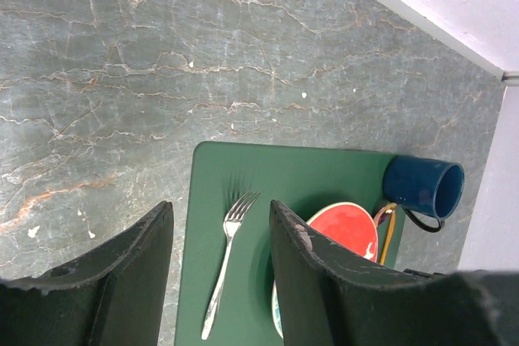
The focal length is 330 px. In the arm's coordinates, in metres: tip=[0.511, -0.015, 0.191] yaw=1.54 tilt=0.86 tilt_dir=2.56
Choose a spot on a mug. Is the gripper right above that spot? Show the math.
Mug: pixel (422, 180)
Spot straight below the gripper: (120, 157)
Error right in the image ≈ 0.420 m
Error up in the image ≈ -0.062 m
Image right, in the arm's axes = (cos(yaw), sin(yaw)) = (cos(1.54), sin(1.54)) = (0.031, 1.000)
Image up, in the arm's axes = (-sin(yaw), cos(yaw)) = (-1.000, 0.031)
Move = error right × image right + error up × image up = 0.420 × (0.031, 1.000) + (-0.062) × (-1.000, 0.031) = (0.075, 0.418) m
New position = tip + move = (0.511, -0.015) + (0.075, 0.418) = (0.586, 0.403) m
Length of the move = √(0.075² + 0.418²) = 0.425 m
Lined up (within 0.02 m)? 0.425 ≥ 0.02, so no
